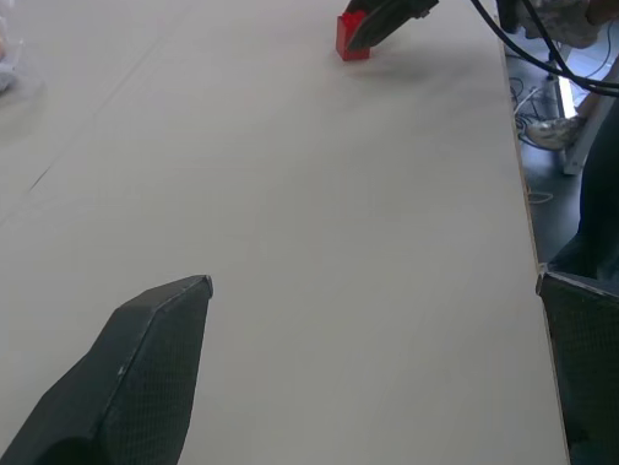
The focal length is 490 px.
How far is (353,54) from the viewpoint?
1.614 ft

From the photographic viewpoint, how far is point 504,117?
1.421 ft

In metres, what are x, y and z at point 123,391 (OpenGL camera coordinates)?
(-0.024, -0.020, -0.061)

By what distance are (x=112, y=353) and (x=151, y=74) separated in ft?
1.542

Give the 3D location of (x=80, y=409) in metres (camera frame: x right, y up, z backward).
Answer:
(-0.028, -0.022, -0.058)

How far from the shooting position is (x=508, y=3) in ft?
1.366

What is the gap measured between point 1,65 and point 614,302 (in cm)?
53.2

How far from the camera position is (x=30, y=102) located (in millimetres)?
444

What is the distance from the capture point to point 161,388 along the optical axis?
71mm

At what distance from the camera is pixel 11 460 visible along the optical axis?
5.5 centimetres

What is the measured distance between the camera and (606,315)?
0.075 m

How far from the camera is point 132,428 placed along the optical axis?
0.204ft

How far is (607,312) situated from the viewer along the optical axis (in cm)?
7.5

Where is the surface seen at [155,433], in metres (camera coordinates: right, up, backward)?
(-0.022, -0.029, -0.068)
